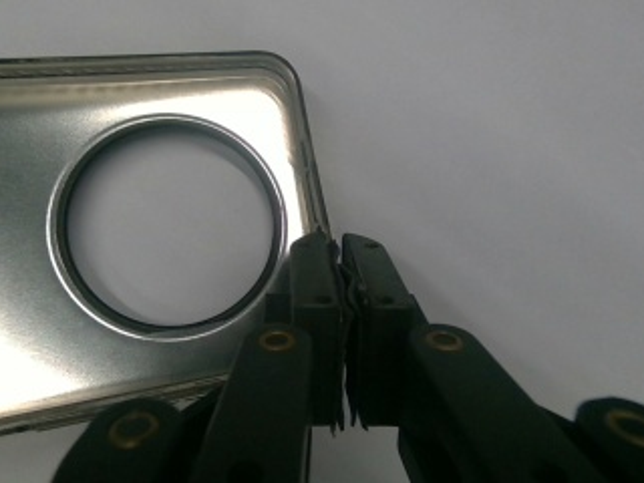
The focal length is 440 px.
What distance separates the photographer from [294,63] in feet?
0.411

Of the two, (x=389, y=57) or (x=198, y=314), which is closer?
(x=198, y=314)

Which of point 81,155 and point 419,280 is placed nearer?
point 81,155

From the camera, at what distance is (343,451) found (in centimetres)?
10.3

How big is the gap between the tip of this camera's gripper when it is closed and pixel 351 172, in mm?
28

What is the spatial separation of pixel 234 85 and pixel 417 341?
0.216 feet

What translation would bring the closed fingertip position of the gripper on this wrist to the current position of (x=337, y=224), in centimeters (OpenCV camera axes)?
(0.2, -1.1, 0.4)

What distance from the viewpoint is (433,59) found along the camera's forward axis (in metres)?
0.134

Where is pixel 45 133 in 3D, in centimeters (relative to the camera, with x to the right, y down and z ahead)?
(-5.8, -2.3, 8.8)

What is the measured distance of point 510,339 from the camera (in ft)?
0.392

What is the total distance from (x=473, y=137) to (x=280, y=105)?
6.4 centimetres

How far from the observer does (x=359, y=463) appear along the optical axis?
10.3 cm

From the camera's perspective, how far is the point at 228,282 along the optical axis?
3.60 inches

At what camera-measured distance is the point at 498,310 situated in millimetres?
121

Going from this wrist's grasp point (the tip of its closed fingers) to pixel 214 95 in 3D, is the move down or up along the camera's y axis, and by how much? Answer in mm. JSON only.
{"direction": "up", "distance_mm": 38}

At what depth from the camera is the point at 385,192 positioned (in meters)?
0.122

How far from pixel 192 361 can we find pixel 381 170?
7.1 cm

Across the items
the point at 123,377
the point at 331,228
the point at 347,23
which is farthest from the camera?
the point at 347,23

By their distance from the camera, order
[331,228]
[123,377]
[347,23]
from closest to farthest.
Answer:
[123,377] → [331,228] → [347,23]

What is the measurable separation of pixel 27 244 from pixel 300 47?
89 millimetres

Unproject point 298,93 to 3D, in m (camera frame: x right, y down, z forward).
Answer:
(-0.005, -0.033, 0.096)

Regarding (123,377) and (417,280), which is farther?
(417,280)

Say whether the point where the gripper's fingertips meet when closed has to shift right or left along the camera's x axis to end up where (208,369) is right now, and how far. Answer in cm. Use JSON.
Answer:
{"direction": "left", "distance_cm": 2.5}

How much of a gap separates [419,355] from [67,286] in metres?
0.068

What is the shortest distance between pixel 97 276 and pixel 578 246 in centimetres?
12.7

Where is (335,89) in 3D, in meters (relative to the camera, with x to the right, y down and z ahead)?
(0.004, -0.044, 0.126)

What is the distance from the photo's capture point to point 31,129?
0.088m
